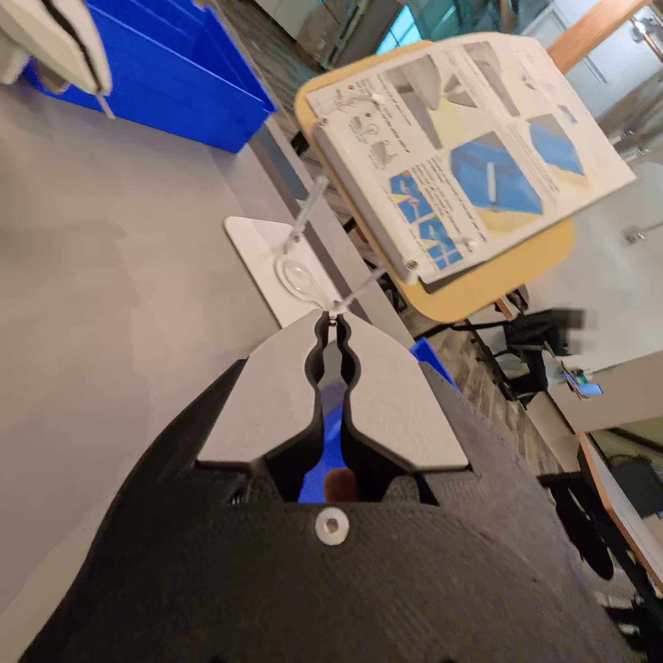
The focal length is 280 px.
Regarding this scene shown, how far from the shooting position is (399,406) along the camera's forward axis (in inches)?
3.10

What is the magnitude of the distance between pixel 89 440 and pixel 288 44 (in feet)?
22.68

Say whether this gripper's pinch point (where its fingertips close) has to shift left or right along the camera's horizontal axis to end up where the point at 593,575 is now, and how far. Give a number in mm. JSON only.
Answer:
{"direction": "right", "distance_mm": 2016}

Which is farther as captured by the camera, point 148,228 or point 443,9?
point 443,9

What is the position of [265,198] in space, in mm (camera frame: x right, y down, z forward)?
(-118, -238, 498)

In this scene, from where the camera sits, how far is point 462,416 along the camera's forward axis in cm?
7.6

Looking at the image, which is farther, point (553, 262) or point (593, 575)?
point (593, 575)

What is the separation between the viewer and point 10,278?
200 mm

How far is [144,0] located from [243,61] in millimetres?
144

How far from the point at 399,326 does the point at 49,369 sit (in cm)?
57.1

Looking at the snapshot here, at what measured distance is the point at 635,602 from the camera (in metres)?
1.91

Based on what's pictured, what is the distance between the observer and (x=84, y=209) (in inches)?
10.30

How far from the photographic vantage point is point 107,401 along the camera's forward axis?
0.674ft

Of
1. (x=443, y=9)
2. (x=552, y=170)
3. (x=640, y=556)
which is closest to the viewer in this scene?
(x=552, y=170)

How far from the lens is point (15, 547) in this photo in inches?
5.86

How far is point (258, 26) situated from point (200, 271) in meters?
5.89

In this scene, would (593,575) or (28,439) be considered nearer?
(28,439)

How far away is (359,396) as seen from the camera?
0.08m

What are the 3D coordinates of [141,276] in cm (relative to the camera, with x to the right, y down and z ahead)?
(-18.4, -5.3, 26.9)

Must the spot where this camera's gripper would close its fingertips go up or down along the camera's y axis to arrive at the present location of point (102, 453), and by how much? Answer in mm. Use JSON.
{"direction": "down", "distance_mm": 91}

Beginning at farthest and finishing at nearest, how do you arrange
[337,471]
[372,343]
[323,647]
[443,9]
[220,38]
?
[443,9], [220,38], [337,471], [372,343], [323,647]

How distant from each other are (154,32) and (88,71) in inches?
16.49

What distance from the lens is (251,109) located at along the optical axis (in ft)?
1.39

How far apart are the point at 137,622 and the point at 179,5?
2.305ft

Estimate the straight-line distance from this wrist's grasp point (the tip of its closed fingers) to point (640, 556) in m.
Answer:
2.42

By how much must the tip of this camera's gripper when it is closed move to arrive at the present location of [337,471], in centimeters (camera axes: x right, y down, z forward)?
(0.3, 9.1, 2.1)

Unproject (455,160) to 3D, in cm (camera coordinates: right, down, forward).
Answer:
(15.1, -20.7, 33.7)
